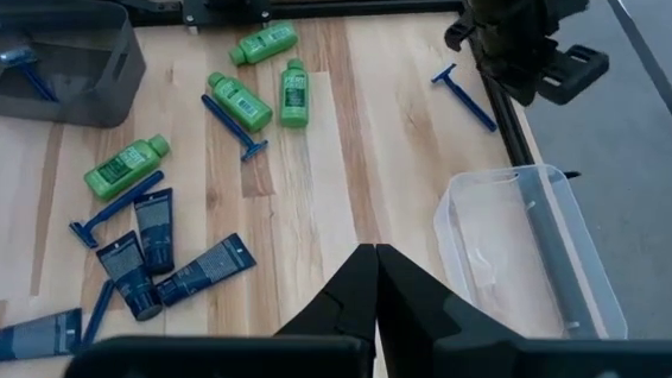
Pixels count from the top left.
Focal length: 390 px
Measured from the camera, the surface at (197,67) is 22 inches away.
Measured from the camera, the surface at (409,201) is 19 inches away.
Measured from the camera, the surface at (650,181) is 62 inches away.
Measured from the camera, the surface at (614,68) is 72 inches away.
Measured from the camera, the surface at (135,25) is 22 inches away.
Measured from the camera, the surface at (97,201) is 18 inches away.
